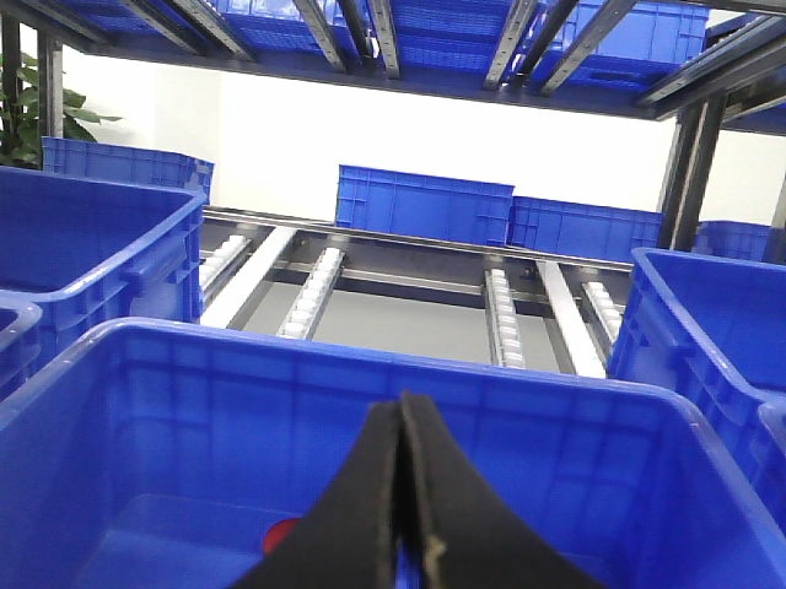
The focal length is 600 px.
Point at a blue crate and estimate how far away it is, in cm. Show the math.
Pixel: (383, 201)
Edges: (338, 195), (506, 216)
Apparent size = √((506 - 338)² + (216 - 195)²) = 169 px
True size ≈ 36.2 cm
Depth = focal length · true size / apparent size = 600 · 36.2 / 169 = 128.5 cm
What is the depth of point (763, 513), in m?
0.320
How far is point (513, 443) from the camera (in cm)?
43.5
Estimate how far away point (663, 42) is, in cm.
129.7
